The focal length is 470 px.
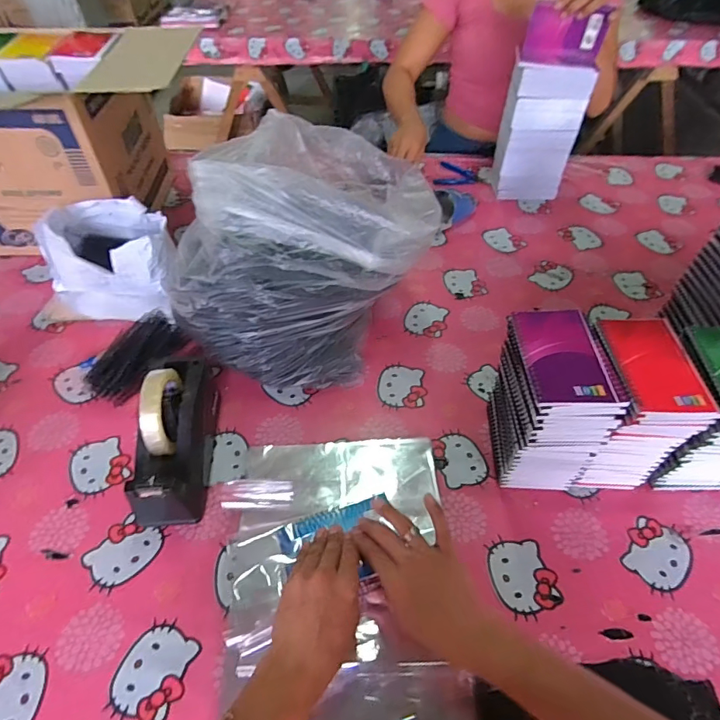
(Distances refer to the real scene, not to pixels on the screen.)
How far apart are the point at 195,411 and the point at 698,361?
1.961 ft

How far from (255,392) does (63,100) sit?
0.541m

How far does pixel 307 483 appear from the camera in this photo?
631mm

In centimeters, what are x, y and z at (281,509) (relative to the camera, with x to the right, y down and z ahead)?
(-10.4, 19.8, 61.8)

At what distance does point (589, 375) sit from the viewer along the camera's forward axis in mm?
513

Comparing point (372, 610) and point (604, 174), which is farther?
point (604, 174)

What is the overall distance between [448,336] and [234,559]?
0.480m

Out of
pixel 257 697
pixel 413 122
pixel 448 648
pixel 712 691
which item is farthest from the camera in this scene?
pixel 413 122

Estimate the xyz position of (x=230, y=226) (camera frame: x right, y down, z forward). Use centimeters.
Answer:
(-16.6, -17.0, 59.8)

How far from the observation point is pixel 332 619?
1.358 feet

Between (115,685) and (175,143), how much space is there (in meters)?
2.472

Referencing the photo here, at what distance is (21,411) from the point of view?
70.0 centimetres

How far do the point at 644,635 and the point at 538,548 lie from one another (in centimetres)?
13.5

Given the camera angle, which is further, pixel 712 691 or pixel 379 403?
pixel 379 403

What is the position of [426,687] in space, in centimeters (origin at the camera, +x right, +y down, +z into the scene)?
(6.9, 34.1, 48.5)

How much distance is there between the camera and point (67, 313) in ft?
2.858

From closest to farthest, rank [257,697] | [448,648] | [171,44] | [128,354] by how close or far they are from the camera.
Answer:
[257,697]
[448,648]
[128,354]
[171,44]

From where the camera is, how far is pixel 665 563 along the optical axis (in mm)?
569

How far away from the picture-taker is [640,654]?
1.667ft

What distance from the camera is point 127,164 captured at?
2.926 feet

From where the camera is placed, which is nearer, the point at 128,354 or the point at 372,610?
the point at 372,610

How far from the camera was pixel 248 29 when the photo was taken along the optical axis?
1981mm

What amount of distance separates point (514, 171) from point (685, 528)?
76.7 cm
